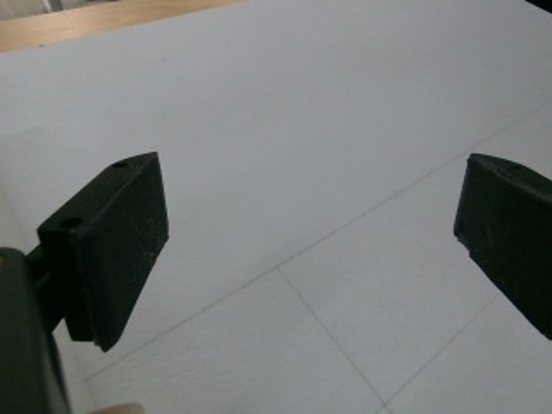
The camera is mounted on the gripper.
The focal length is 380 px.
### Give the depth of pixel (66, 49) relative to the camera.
0.348 meters.

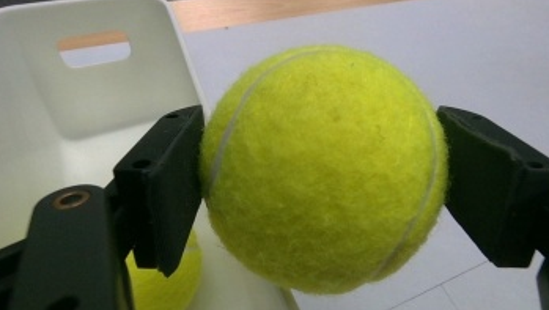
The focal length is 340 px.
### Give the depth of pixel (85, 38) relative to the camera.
0.378 meters.

